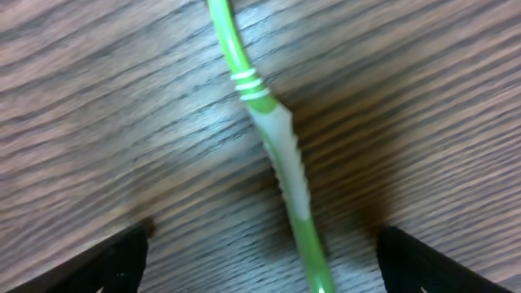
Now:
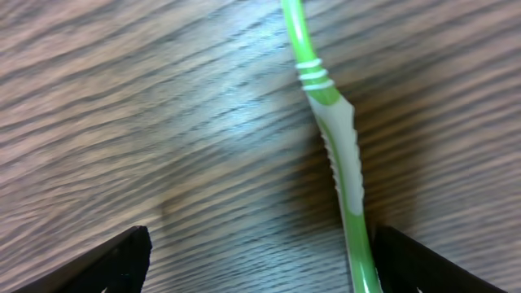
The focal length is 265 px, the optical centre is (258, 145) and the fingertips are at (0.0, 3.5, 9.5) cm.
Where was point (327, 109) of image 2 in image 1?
[265, 117]
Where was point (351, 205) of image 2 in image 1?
[297, 211]
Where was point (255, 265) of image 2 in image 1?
[236, 268]
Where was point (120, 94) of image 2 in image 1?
[55, 112]
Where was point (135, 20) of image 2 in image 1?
[65, 35]
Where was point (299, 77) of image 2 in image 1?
[235, 88]
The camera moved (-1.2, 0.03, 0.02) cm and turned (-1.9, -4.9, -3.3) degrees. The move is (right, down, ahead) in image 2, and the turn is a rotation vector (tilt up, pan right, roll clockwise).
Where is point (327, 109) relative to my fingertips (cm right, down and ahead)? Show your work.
In image 1: (265, 117)
Lens distortion: small
Corrected for the turn = (265, 117) rotated by (1.9, 4.9, 3.3) degrees = (290, 109)
Disparity in x = 290 - 327 = -37 px
Pixels from centre = 290 - 258 = 32 px
Depth = (focal length * move right - pixels from centre * move ahead) / disparity = (265 * (-1.2) - 32 * 0.02) / (-37) = (-318 - 0.64) / (-37) = -318.64 / (-37) = 8.6 cm
Right of the camera = (x - centre x) * depth / focal length = (327 - 258) * 8.6 / 265 = 2.2 cm
Down from the camera = (y - centre y) * depth / focal length = (109 - 145) * 8.6 / 265 = -1.2 cm
Offset = (right, down, depth) - fingertips = (2.2, -1.2, 8.6) - (0.0, 3.5, 9.5) = (2.2, -4.7, -0.9) cm
Would closing now pinch that exact spot? no
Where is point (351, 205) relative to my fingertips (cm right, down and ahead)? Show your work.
In image 1: (297, 211)
Lens distortion: small
Corrected for the turn = (297, 211) rotated by (1.9, 4.9, 3.3) degrees = (316, 206)
Disparity in x = 316 - 351 = -35 px
Pixels from centre = 316 - 258 = 58 px
Depth = (focal length * move right - pixels from centre * move ahead) / disparity = (265 * (-1.2) - 58 * 0.02) / (-35) = (-318 - 1.16) / (-35) = -319.16 / (-35) = 9.1 cm
Right of the camera = (x - centre x) * depth / focal length = (351 - 258) * 9.1 / 265 = 3.2 cm
Down from the camera = (y - centre y) * depth / focal length = (205 - 145) * 9.1 / 265 = 2.1 cm
Offset = (right, down, depth) - fingertips = (3.2, 2.1, 9.1) - (0.0, 3.5, 9.5) = (3.2, -1.4, -0.4) cm
Would closing now pinch that exact spot? maybe
